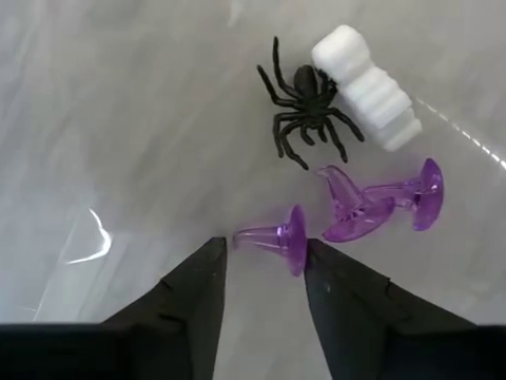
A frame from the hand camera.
The direction from the black plastic spider to the tiny purple plastic cone trinket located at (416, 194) in the image: down or up?
(A) down
(B) up
Answer: A
Moving the black plastic spider toward the tiny purple plastic cone trinket: is that a move to the left or to the right in this view?
(A) right
(B) left
Answer: A
